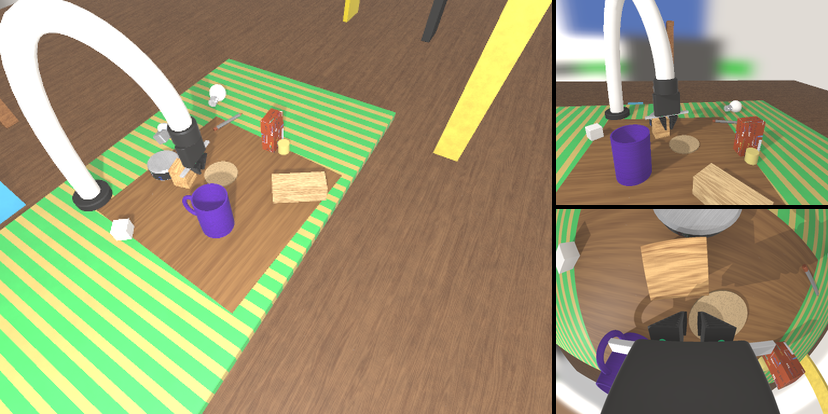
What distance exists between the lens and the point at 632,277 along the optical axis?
12.7cm

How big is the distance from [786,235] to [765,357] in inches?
9.35

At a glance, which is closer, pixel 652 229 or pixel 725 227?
pixel 725 227

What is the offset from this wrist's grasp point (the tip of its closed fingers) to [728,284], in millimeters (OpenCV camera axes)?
(46, -41, 27)

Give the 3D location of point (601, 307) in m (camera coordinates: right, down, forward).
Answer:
(-0.156, -0.007, 0.147)

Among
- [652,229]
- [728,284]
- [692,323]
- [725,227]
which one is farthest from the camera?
[692,323]

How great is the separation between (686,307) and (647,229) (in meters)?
0.114

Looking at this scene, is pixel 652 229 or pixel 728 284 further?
pixel 728 284

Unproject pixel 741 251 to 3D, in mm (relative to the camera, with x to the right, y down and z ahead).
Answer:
(61, -74, 114)

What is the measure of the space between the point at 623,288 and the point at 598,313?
0.083 meters

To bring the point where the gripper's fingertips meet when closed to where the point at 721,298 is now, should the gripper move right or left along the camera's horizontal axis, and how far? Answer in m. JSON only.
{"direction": "right", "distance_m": 0.038}

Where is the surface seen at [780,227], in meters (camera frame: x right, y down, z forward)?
(0.125, -0.119, 0.090)

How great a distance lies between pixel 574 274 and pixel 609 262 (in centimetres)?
10.3

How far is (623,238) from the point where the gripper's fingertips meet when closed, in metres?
0.131

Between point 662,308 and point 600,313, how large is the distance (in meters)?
0.124

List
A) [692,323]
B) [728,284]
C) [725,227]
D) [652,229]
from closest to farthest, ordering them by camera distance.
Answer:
[725,227] → [652,229] → [728,284] → [692,323]

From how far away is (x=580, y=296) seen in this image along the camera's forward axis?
13.4 cm

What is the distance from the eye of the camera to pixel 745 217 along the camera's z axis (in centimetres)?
9.1

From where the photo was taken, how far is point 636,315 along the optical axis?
0.157m

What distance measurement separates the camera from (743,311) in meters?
0.152

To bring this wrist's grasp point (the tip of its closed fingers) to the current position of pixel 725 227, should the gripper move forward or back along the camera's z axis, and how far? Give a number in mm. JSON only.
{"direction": "back", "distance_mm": 33}

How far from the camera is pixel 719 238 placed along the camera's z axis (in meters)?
0.108

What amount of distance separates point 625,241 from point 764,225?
17.9 cm

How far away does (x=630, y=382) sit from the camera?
0.034 m

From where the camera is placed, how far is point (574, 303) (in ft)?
0.463

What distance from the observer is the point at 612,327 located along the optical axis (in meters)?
0.168
